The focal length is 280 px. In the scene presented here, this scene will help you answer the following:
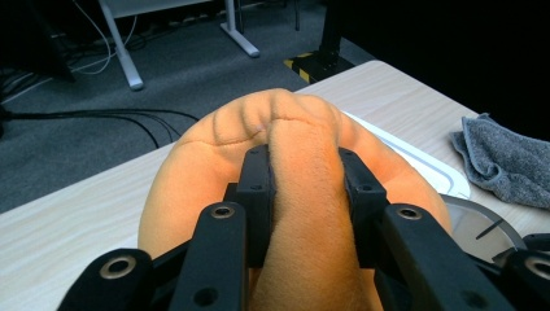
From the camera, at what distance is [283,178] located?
8.8 centimetres

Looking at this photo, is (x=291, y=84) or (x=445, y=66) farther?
(x=291, y=84)

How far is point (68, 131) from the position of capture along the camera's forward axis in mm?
1346

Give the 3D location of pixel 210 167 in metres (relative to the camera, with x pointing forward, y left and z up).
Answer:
(0.118, 0.027, -0.005)

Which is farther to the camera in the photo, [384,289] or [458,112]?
[458,112]

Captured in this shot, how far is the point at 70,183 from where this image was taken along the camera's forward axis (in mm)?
1146

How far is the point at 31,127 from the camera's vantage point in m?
1.36

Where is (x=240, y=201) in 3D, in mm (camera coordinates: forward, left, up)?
(78, 9, -13)

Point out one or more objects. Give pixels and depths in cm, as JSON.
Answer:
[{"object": "plush", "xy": [286, 130], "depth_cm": 10.4}]

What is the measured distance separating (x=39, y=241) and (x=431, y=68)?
118.3 cm

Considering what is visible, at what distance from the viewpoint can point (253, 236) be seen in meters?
0.08

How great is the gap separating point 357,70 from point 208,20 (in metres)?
1.98

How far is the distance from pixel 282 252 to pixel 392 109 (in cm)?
48.8

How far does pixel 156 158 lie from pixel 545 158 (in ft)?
1.77

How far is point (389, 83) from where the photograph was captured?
1.839ft

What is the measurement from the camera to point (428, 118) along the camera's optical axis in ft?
1.61

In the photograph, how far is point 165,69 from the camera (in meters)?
1.73

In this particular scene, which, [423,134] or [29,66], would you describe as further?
[29,66]
